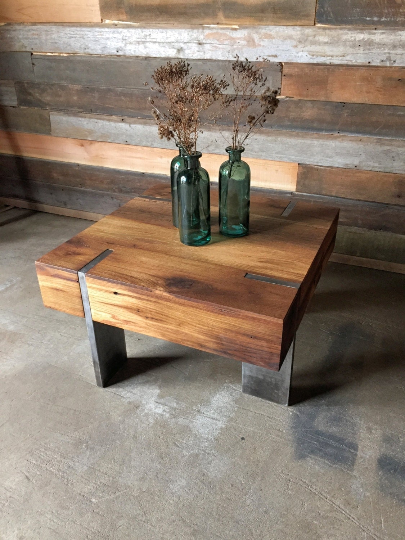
To fit around the dried flower arrangement seen at (184, 102), the fingers should spread 0.23 m.
The dried flower arrangement seen at (184, 102) sits 1.77 m from the camera.
The span of the short green glass bottle seen at (193, 202) from edge to edge is 0.08 m.
The object referred to as the short green glass bottle seen at (193, 202) is roughly 0.25 m long.
